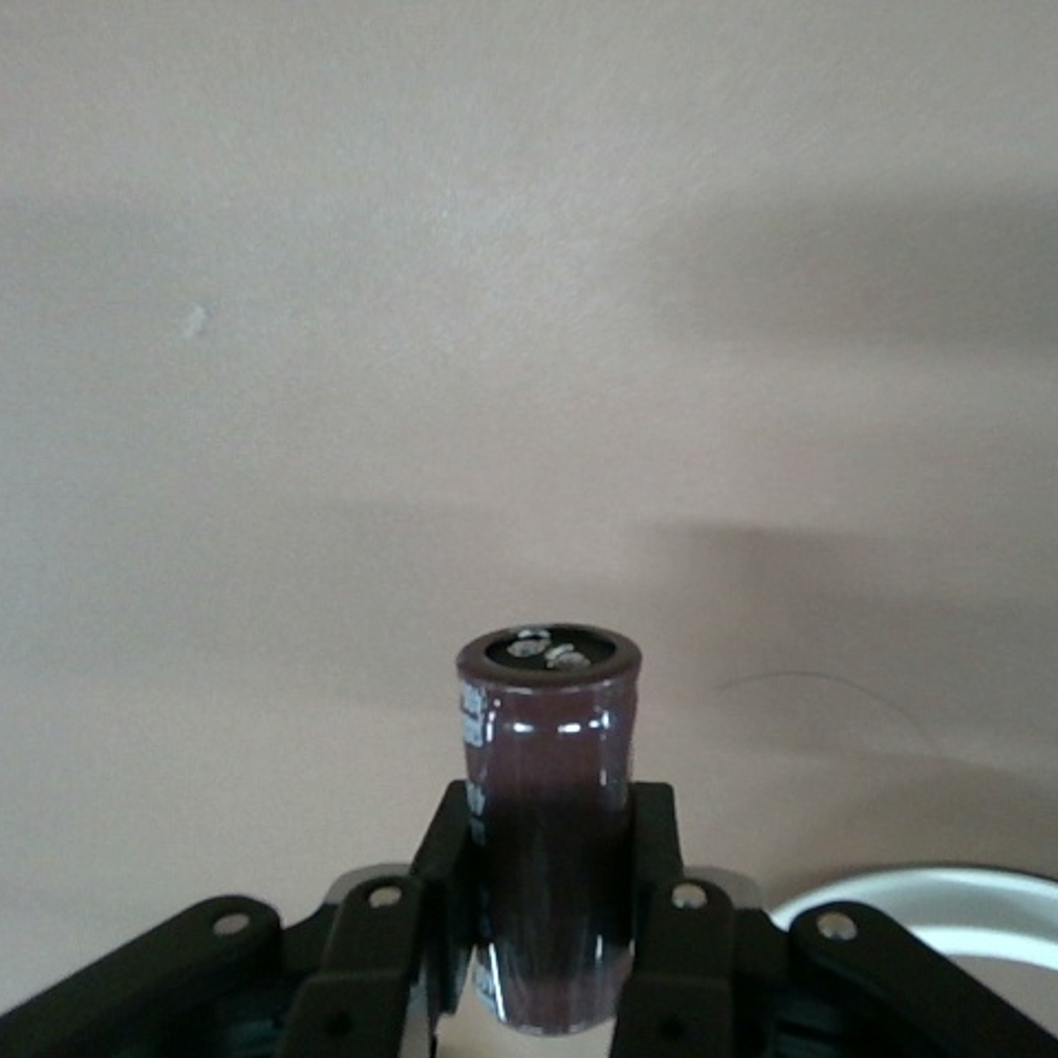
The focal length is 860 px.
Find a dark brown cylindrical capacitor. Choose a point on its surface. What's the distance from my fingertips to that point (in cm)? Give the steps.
Where the fingertips would meet: at (557, 861), depth: about 16.4 cm
Dark brown cylindrical capacitor: at (545, 827), depth: about 12.8 cm
Forward = object depth - fingertip depth = 12.8 - 16.4 = -3.6 cm
Right of the fingertips: about 0.0 cm
Down from the fingertips: about -1.9 cm
Straight-line distance = sqrt(forward^2 + right^2 + down^2) = sqrt((-3.6)^2 + 0.0^2 + (-1.9)^2) = 4.1 cm
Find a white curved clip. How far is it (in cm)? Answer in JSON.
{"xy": [1023, 937], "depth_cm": 21.2}
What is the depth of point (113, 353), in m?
0.241
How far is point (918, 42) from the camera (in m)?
0.181
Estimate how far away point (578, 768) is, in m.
0.127
